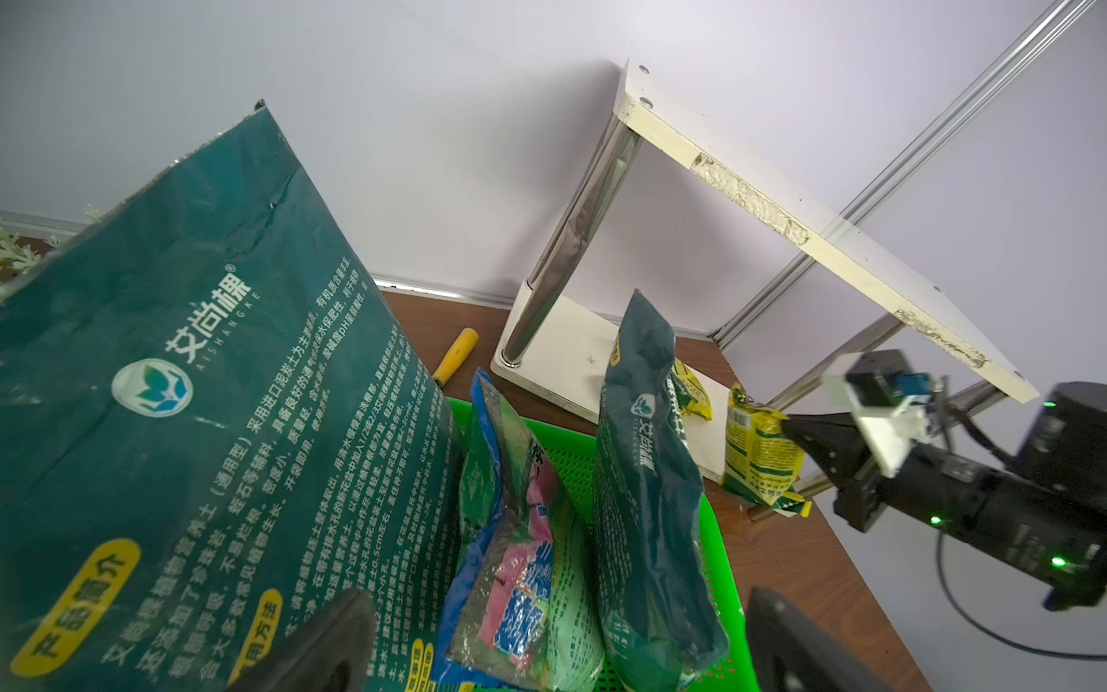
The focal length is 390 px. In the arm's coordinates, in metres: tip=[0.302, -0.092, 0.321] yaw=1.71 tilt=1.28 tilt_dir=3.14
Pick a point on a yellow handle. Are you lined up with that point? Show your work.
Yellow handle: at (459, 352)
Where the gripper would land if lowered straight down: (435, 674)
Offset right in the picture ≈ -0.006 m (as if seen from straight overhead; perspective puts the point's pixel right of the landing spot)
Offset up in the picture ≈ 0.334 m
Picture right, in the arm's axes = (cos(yaw), sin(yaw)) = (cos(1.71), sin(1.71)) = (-0.139, 0.990)
Picture up, in the arm's axes = (-sin(yaw), cos(yaw)) = (-0.990, -0.139)
Move = offset right × picture right + offset up × picture up = -0.006 × (-0.139, 0.990) + 0.334 × (-0.990, -0.139) = (-0.330, -0.052) m
New position = tip + move = (0.302, -0.092) + (-0.330, -0.052) = (-0.028, -0.144) m
Distance to move = √((-0.330)² + (-0.052)²) = 0.334 m
Lined up (within 0.02 m)? 0.334 ≥ 0.02, so no
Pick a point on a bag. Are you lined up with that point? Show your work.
Bag: at (232, 452)
Where the gripper would land if lowered straight down: (435, 674)
Offset right in the picture ≈ -0.095 m
Offset up in the picture ≈ 0.043 m
Picture right, in the arm's axes = (cos(yaw), sin(yaw)) = (cos(1.71), sin(1.71)) = (-0.139, 0.990)
Picture up, in the arm's axes = (-sin(yaw), cos(yaw)) = (-0.990, -0.139)
Move = offset right × picture right + offset up × picture up = -0.095 × (-0.139, 0.990) + 0.043 × (-0.990, -0.139) = (-0.029, -0.100) m
New position = tip + move = (0.302, -0.092) + (-0.029, -0.100) = (0.273, -0.192) m
Distance to move = √((-0.029)² + (-0.100)²) = 0.104 m
Lined up (within 0.02 m)? 0.104 ≥ 0.02, so no
